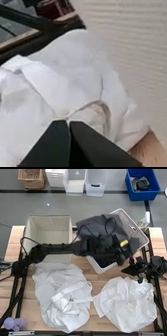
what depth is the surface at (112, 153) at
(1) 206 mm
(2) 129 mm
(3) 81 mm
(4) 328 mm

3

Tell me the distance between the camera and the surface at (15, 134).
(1) 658 mm
(2) 382 mm

2

From where the camera is, is the surface at (79, 149) the more distant one compared to the surface at (115, 111)?
(1) No
(2) Yes

1

Looking at this photo, what's the depth of the surface at (50, 103)?
(1) 228 mm
(2) 390 mm

2

distance camera the surface at (55, 84)
(1) 396 mm
(2) 268 mm

1

